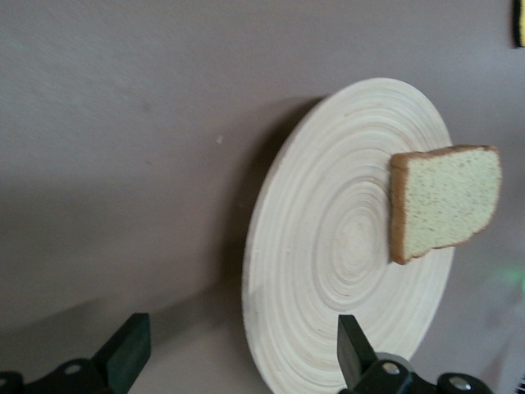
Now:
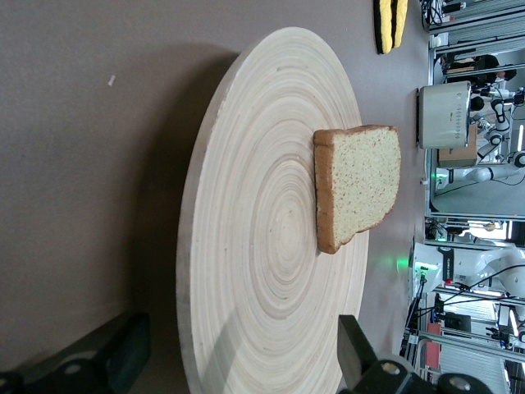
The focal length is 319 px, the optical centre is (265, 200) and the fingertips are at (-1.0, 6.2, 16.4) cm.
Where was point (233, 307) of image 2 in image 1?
[292, 294]
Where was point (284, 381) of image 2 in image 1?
[334, 359]
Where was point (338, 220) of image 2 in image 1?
[410, 235]
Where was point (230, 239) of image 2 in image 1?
[293, 245]
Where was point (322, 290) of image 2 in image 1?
[390, 295]
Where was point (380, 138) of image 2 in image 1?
[470, 159]
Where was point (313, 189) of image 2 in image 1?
[389, 205]
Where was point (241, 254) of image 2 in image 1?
[304, 257]
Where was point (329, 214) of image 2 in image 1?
[400, 229]
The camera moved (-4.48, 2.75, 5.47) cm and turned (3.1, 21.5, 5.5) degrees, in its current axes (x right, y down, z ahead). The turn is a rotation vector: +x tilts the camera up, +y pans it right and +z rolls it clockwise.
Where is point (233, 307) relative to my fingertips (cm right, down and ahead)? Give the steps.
Same point in image 1: (292, 294)
Lens distortion: small
Without the rotation = (292, 294) rotated by (-3.1, -21.5, -5.5) degrees = (180, 320)
Parallax in x = 180 - 233 = -53 px
Pixels from centre = 180 - 265 = -85 px
Depth = (focal length * move right - pixels from centre * move ahead) / parallax = (319 * (-4.48) - (-85) * 5.47) / (-53) = (-1429.12 - (-464.95)) / (-53) = -964.17 / (-53) = 18.2 cm
Right of the camera = (x - centre x) * depth / focal length = (233 - 265) * 18.2 / 319 = -1.8 cm
Down from the camera = (y - centre y) * depth / focal length = (307 - 200) * 18.2 / 319 = 6.1 cm
Offset = (right, down, depth) - fingertips = (-1.8, 6.1, 18.2) - (-1.0, 6.2, 16.4) = (-0.8, -0.1, 1.8) cm
Is that point where the fingertips would close? no
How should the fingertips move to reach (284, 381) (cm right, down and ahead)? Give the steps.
Same point in image 1: (334, 359)
Lens distortion: small
Without the rotation = (334, 359) rotated by (-3.1, -21.5, -5.5) degrees = (229, 376)
Parallax in x = 229 - 284 = -55 px
Pixels from centre = 229 - 265 = -36 px
Depth = (focal length * move right - pixels from centre * move ahead) / parallax = (319 * (-4.48) - (-36) * 5.47) / (-55) = (-1429.12 - (-196.92)) / (-55) = -1232.2 / (-55) = 22.4 cm
Right of the camera = (x - centre x) * depth / focal length = (284 - 265) * 22.4 / 319 = 1.3 cm
Down from the camera = (y - centre y) * depth / focal length = (381 - 200) * 22.4 / 319 = 12.7 cm
Offset = (right, down, depth) - fingertips = (1.3, 12.7, 22.4) - (-1.0, 6.2, 16.4) = (2.3, 6.5, 6.0) cm
Is that point where the fingertips would close? no
